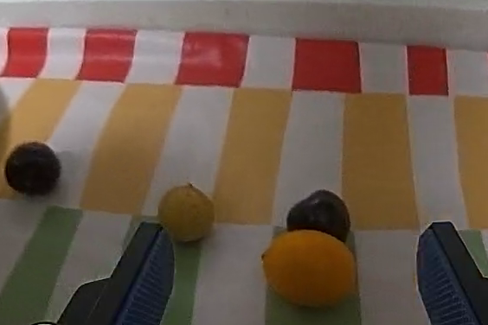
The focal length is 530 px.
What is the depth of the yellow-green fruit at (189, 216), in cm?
23.8
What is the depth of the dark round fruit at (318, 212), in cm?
23.8
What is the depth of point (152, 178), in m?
0.267
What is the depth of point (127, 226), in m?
0.240
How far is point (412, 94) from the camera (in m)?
0.329
